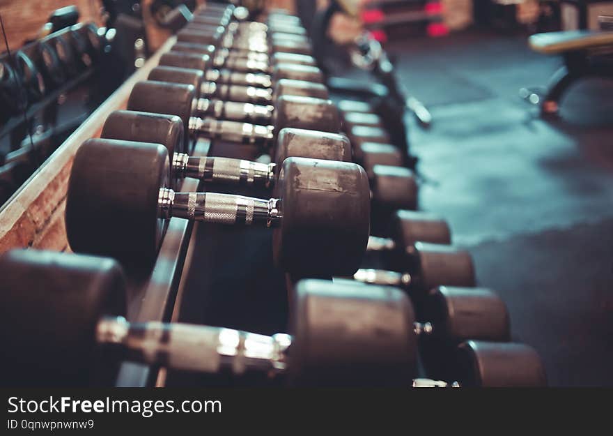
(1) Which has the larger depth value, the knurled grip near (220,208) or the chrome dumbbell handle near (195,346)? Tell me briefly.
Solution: The knurled grip, I'd say.
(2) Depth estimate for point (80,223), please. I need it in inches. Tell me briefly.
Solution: Somewhere near 23.4 inches.
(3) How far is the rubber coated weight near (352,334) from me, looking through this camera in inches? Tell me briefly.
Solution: 18.9 inches from the camera.
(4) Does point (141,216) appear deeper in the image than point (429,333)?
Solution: No
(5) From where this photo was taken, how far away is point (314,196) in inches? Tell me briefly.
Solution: Approximately 23.8 inches.
